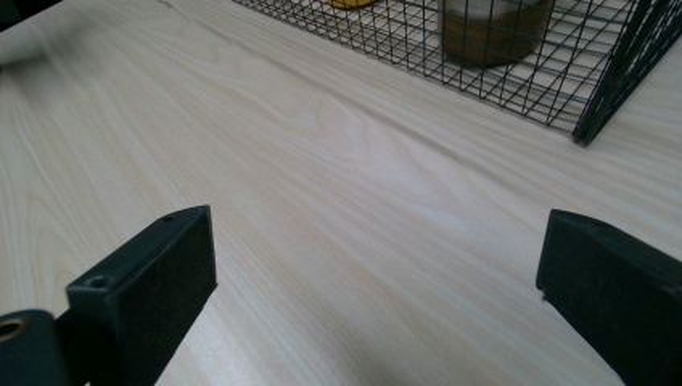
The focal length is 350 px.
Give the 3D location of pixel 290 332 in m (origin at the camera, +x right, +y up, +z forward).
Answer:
(-0.022, -0.060, 0.151)

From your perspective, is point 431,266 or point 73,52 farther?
point 73,52

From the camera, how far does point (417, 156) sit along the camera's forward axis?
0.629 feet

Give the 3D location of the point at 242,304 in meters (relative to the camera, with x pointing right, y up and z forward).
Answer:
(-0.046, -0.052, 0.163)

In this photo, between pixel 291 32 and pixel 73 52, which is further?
pixel 73 52

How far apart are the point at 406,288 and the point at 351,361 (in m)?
0.037

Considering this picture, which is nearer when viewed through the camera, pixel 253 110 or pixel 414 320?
pixel 414 320

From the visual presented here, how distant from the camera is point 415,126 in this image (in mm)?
205

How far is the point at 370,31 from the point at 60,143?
25.8cm

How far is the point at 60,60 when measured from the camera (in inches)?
14.16

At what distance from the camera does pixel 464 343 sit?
13.5 cm

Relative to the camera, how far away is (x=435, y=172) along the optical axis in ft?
0.601

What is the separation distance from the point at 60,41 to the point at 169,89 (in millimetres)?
220

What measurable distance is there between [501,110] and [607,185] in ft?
0.218

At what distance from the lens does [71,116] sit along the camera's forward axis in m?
0.291

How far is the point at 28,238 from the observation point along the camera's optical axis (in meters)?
0.217

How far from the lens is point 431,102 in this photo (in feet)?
0.700
